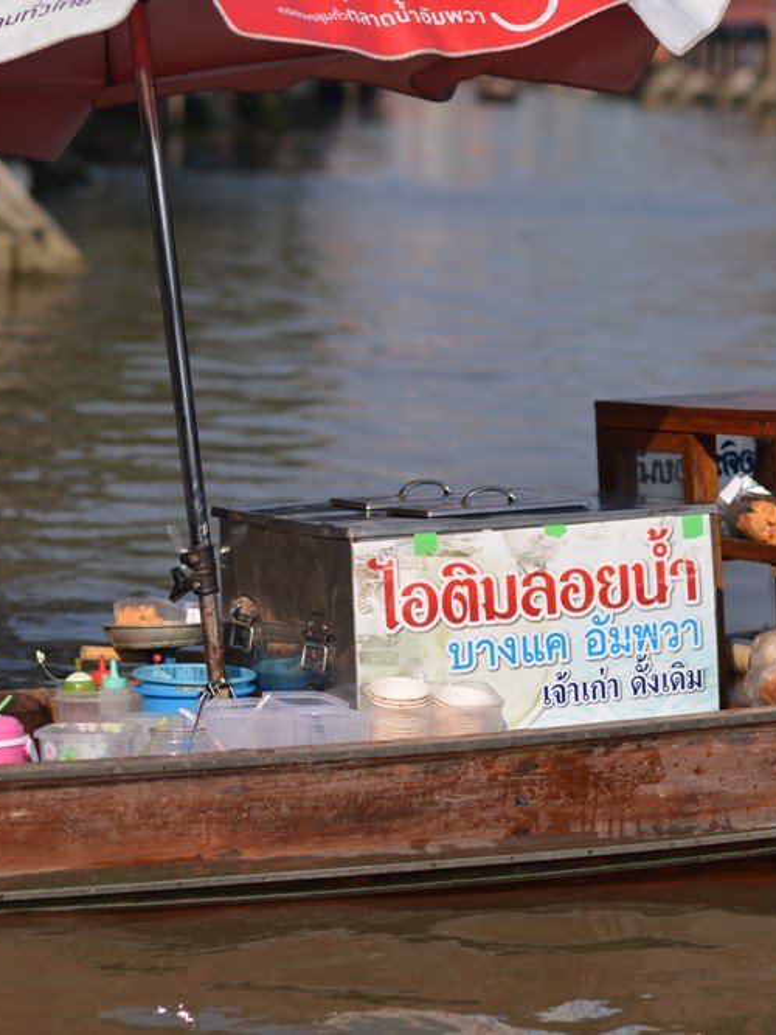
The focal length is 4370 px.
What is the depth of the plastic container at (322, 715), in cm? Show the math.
Edge pixels: (264, 693), (369, 738)
True span: about 29.1 cm
Span in pixels = sqrt((369 - 264)^2 + (738 - 693)^2) = 114 px
Depth = focal length * true span / span in pixels = 4370 * 29.1 / 114 = 1115.5 cm
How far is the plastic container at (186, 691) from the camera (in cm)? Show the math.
Edge pixels: (132, 688), (257, 688)
True span: about 34.3 cm
Span in pixels = 257 - 132 = 125 px
Depth = focal length * true span / span in pixels = 4370 * 34.3 / 125 = 1199.1 cm
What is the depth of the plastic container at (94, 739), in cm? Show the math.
Edge pixels: (35, 742), (143, 738)
True span: about 28.1 cm
Span in pixels = sqrt((143 - 35)^2 + (742 - 738)^2) = 108 px
Depth = focal length * true span / span in pixels = 4370 * 28.1 / 108 = 1137.0 cm
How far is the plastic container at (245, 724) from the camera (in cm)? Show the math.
Edge pixels: (197, 725), (294, 723)
True span: about 25.1 cm
Span in pixels = sqrt((294 - 197)^2 + (725 - 723)^2) = 97 px
Depth = focal length * true span / span in pixels = 4370 * 25.1 / 97 = 1130.8 cm
